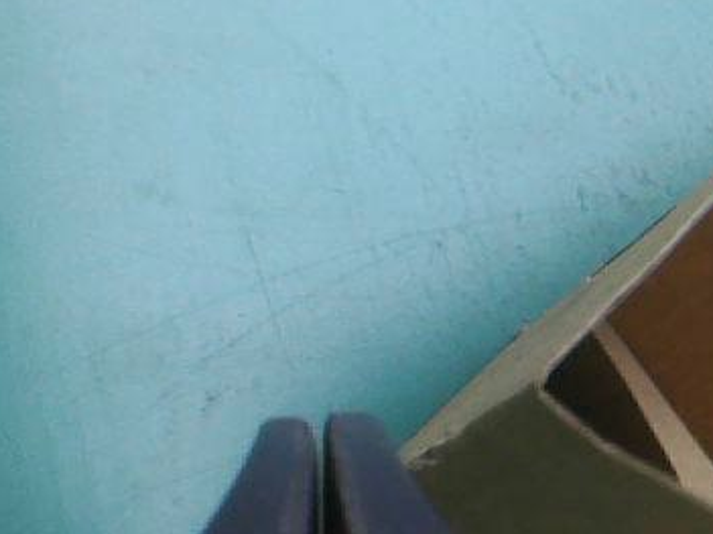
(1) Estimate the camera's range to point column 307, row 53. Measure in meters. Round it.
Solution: 0.42 m
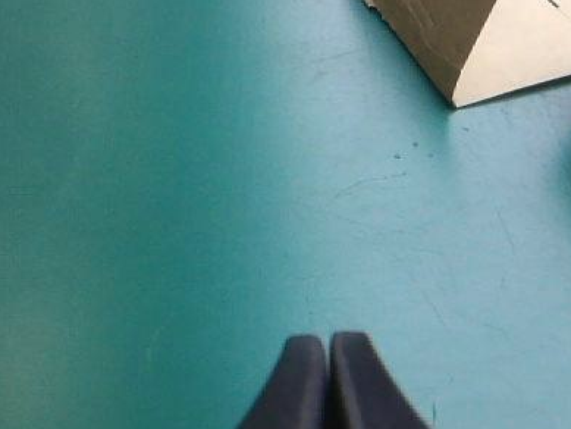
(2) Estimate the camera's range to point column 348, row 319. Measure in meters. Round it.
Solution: 0.31 m
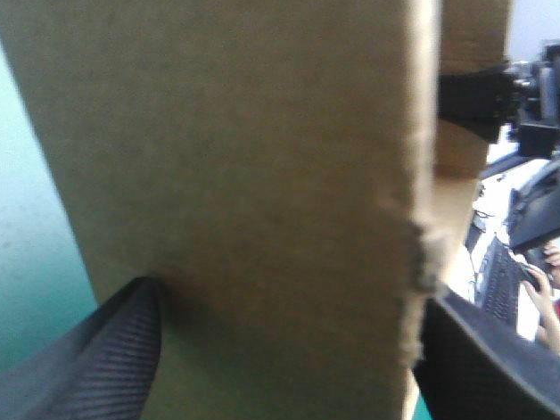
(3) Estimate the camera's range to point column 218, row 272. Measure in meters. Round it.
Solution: 0.11 m
